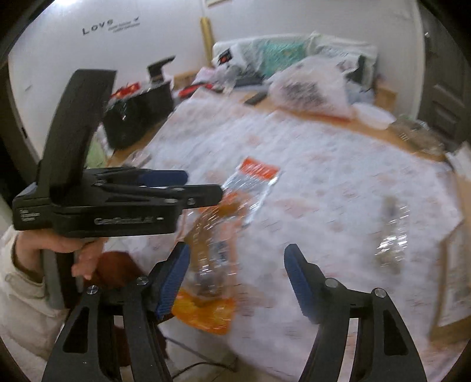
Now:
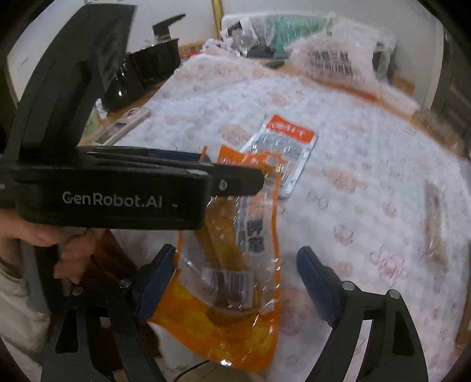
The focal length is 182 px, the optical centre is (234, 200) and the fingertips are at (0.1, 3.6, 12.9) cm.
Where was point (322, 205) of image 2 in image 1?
[274, 228]
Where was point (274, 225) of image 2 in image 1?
[236, 244]
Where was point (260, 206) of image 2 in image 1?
[227, 232]
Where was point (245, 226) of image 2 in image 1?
[217, 245]
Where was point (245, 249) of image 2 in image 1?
[216, 260]
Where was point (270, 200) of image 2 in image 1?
[235, 227]
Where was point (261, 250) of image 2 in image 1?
[225, 260]
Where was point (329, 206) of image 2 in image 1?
[280, 228]
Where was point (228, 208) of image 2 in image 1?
[207, 234]
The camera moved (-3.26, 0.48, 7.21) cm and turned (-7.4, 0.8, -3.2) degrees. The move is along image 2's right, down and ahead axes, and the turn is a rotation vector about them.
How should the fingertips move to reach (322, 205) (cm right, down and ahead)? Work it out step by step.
Match in image 1: (274, 228)
Lens distortion: too large to triangulate
Depth ≈ 14.3 cm
Right of the camera ≈ 7.5 cm
Down from the camera ≈ 0.5 cm
From the fingertips = (right, down, depth) − fingertips = (7.5, 0.5, 14.3) − (0.1, 3.6, 12.9) = (7.4, -3.1, 1.4) cm
Between the fingers? no
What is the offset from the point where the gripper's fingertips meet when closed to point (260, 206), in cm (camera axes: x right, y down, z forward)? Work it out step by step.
Match in image 1: (227, 232)
Lens distortion: small
Without the rotation = (227, 232) rotated by (7.4, -0.8, 3.2) degrees = (223, 208)
Disparity in x = 223 − 260 = -37 px
Pixels from centre = 223 − 234 = -11 px
Depth = (focal length × move right − pixels from centre × move ahead) ÷ disparity = (182 × (-3.26) − (-11) × 7.21) ÷ (-37) = (-593.32 − (-79.31)) ÷ (-37) = -514.01 ÷ (-37) = 13.9 cm
Right of the camera = (x − centre x) × depth ÷ focal length = (260 − 234) × 13.9 ÷ 182 = 2.0 cm
Down from the camera = (y − centre y) × depth ÷ focal length = (206 − 200) × 13.9 ÷ 182 = 0.5 cm
From the fingertips = (right, down, depth) − fingertips = (2.0, 0.5, 13.9) − (0.1, 3.6, 12.9) = (1.9, -3.1, 1.0) cm
Between the fingers? no
